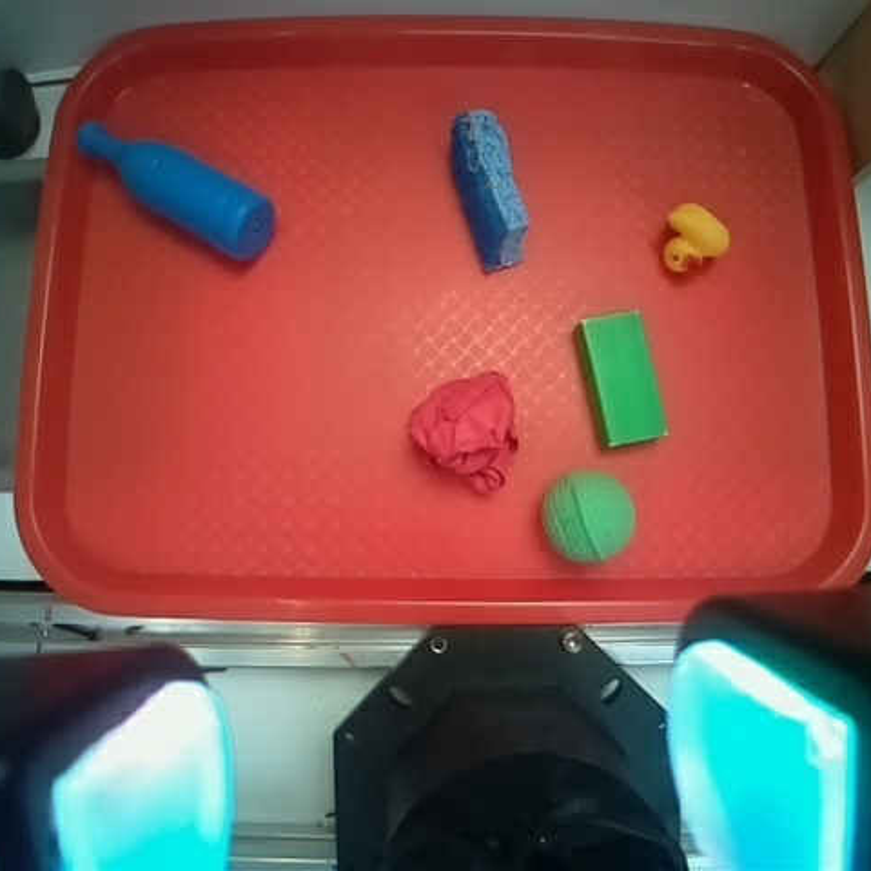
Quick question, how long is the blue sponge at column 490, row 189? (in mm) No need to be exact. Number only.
74
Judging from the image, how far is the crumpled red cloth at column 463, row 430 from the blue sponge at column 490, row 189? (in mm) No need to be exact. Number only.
112
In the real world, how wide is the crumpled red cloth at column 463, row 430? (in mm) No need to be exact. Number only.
45
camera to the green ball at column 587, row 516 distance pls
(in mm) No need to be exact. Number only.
243
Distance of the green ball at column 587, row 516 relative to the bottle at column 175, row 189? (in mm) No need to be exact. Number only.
236
